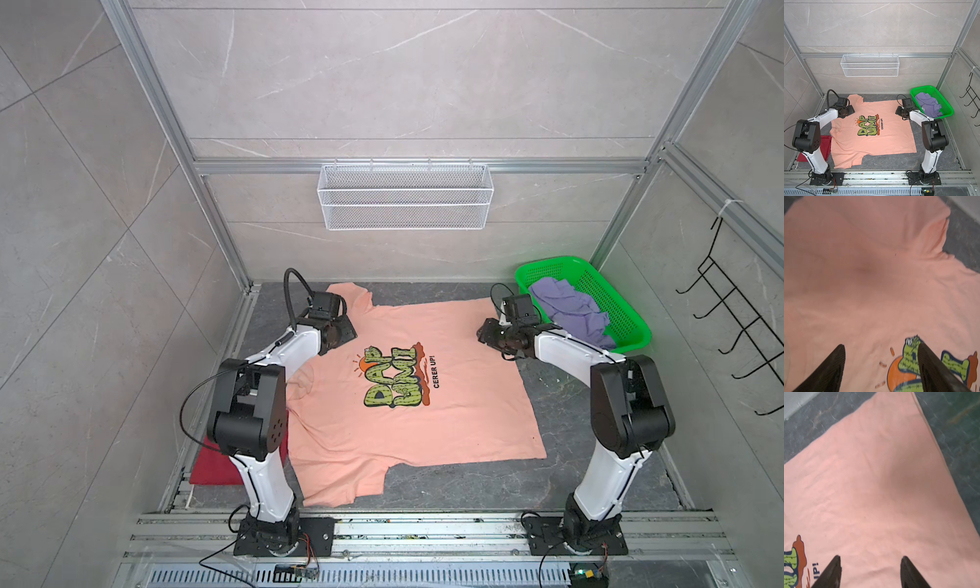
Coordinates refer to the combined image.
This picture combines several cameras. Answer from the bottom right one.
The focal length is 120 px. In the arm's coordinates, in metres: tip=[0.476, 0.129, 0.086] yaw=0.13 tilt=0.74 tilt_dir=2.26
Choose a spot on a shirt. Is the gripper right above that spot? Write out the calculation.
Shirt: pixel (874, 496)
Where the gripper would land: (893, 541)
Error right in the image ~ -0.026 m
Error up in the image ~ 0.056 m
Image right, in the arm's axes = (cos(yaw), sin(yaw)) = (cos(0.13), sin(0.13)) = (0.992, 0.130)
Image up, in the arm's axes = (-sin(yaw), cos(yaw)) = (-0.130, 0.992)
Move = error right * image right + error up * image up = -0.026 * (0.992, 0.130) + 0.056 * (-0.130, 0.992) = (-0.033, 0.052) m
Goal = tip + move = (0.476, 0.129) + (-0.033, 0.052) = (0.443, 0.181) m
Length of the move = sqrt((-0.033)**2 + 0.052**2) = 0.062 m
Lined up (within 0.02 m)? 0.062 >= 0.02, so no
